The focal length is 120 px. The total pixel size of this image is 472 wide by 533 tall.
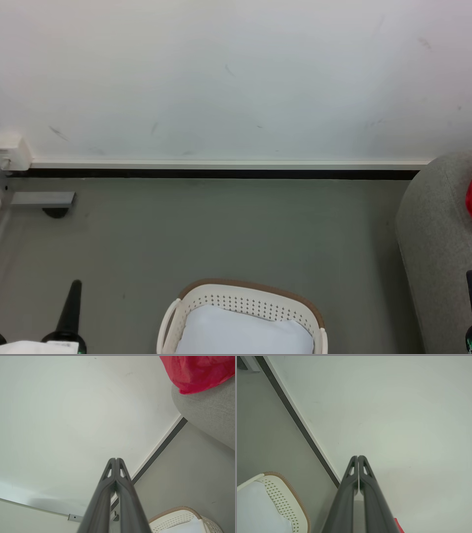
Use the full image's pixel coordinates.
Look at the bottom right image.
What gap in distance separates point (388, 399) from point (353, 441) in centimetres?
31.0

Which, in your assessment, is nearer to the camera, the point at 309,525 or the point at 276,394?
the point at 309,525

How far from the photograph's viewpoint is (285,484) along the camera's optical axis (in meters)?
0.413

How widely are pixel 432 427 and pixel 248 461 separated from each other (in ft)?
2.902

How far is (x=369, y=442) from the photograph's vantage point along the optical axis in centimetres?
75.3

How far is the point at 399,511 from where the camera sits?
1.004m

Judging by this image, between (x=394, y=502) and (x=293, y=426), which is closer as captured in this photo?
(x=293, y=426)

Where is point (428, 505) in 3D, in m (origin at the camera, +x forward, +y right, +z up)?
(0.923, 0.601, -0.493)

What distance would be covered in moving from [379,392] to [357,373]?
0.462 ft

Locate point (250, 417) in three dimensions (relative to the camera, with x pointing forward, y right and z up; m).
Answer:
(0.502, -0.441, 0.114)

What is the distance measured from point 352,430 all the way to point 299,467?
0.375m

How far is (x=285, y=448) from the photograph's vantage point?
626 millimetres

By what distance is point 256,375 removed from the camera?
581 mm

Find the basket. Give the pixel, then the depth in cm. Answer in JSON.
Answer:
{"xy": [279, 496], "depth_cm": 43.1}

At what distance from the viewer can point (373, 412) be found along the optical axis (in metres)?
0.669

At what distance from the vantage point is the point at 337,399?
0.664m

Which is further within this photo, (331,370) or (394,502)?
(394,502)

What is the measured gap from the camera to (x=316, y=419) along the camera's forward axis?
732mm
